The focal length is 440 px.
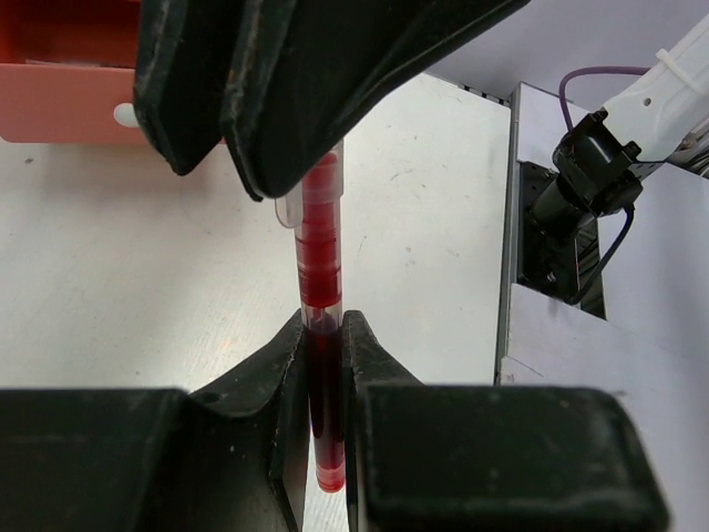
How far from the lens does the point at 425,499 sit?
1.17 inches

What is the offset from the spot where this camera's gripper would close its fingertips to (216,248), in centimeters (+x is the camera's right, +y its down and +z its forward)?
(-11.5, -3.7, 25.6)

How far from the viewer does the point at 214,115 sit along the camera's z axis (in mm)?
66

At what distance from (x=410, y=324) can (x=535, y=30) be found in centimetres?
50.3

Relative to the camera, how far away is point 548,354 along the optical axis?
435 mm

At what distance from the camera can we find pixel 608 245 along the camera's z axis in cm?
54.8

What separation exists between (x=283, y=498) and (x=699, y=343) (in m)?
0.600

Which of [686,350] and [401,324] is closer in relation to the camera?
[401,324]

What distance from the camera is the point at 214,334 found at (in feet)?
1.190

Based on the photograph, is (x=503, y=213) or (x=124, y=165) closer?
(x=124, y=165)

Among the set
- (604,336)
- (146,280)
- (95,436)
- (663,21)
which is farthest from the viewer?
(663,21)

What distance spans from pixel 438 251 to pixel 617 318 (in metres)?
0.223

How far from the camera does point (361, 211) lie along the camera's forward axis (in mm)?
474

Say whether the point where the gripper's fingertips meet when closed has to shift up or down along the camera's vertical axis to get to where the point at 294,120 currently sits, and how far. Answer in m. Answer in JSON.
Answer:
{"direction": "up", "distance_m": 0.036}

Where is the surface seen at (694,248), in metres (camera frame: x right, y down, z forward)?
(0.476, -0.029, 0.589)

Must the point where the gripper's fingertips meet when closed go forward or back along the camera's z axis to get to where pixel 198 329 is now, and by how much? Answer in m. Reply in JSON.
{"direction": "forward", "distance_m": 0.212}

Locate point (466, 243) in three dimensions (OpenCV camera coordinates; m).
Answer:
(0.135, -0.030, 0.488)

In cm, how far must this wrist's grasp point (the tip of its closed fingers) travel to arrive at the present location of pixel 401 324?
27.1

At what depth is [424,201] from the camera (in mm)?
506

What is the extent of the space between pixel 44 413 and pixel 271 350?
7.1cm

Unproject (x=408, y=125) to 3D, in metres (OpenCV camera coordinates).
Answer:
(0.082, -0.190, 0.570)

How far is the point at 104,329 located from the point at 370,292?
0.757 ft

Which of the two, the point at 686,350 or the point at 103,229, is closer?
the point at 103,229

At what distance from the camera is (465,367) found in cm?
40.5

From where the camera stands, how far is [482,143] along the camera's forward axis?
0.592 meters

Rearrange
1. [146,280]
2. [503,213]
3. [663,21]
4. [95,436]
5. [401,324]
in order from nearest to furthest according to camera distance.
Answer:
[95,436]
[146,280]
[401,324]
[503,213]
[663,21]
